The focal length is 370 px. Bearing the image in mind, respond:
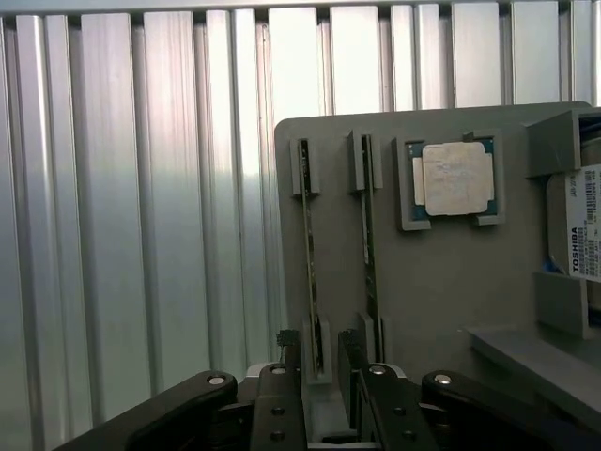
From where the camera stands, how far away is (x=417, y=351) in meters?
0.235

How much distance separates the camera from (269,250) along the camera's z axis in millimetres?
240

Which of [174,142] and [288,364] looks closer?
[288,364]

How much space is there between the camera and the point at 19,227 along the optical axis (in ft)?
0.772

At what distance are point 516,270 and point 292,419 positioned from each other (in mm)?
211

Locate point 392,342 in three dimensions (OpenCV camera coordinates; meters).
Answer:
(0.059, 0.071, 0.234)

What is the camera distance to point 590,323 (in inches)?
8.07

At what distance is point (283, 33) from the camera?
23.8 cm

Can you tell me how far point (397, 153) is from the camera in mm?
223

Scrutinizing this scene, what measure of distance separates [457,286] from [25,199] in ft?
0.928

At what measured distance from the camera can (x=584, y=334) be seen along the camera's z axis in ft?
0.662

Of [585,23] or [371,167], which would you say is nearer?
[371,167]

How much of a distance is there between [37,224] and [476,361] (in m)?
0.297

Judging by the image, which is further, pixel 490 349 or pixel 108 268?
pixel 108 268

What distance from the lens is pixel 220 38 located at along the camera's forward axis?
0.778ft

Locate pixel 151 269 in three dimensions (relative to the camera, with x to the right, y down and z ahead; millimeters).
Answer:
(-95, 25, 238)

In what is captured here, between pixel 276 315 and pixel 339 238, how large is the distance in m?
0.065

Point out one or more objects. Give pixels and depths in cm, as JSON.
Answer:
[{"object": "ram", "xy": [308, 243], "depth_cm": 21.8}, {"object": "tray", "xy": [442, 292], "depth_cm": 23.5}]
